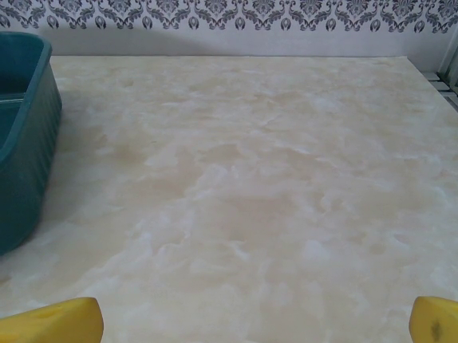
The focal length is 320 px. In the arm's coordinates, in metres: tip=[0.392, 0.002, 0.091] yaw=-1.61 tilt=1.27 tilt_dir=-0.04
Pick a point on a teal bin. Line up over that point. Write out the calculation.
Teal bin: at (30, 103)
Where the gripper would land: below the image
Gap right in the image ≈ -0.149 m
Gap up in the image ≈ 0.149 m
Image right, in the arm's axes = (cos(yaw), sin(yaw)) = (cos(-1.61), sin(-1.61)) = (-0.039, -0.999)
Image up, in the arm's axes = (-sin(yaw), cos(yaw)) = (0.999, -0.039)
Move = gap right * image right + gap up * image up = -0.149 * (-0.039, -0.999) + 0.149 * (0.999, -0.039) = (0.155, 0.143) m
New position = tip + move = (0.392, 0.002) + (0.155, 0.143) = (0.547, 0.145) m
Length of the move = sqrt(0.155^2 + 0.143^2) = 0.211 m
Lined up before moving (within 0.02 m)? 0.211 >= 0.02, so no
